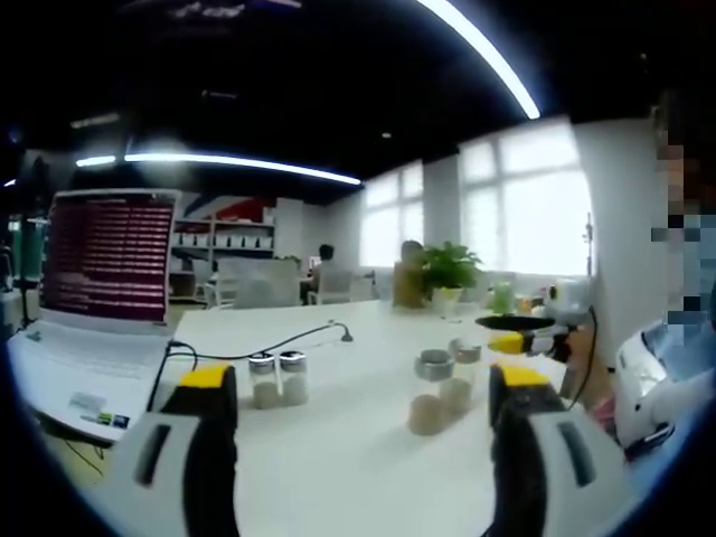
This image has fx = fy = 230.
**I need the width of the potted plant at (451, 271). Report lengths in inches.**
Maybe 13.3in.

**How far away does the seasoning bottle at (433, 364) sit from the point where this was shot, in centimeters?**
I'd say 26.9cm.

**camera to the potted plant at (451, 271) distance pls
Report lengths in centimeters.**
The potted plant at (451, 271) sits about 110.1cm away.

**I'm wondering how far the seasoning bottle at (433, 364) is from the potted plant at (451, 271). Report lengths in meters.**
Straight line: 0.905m.

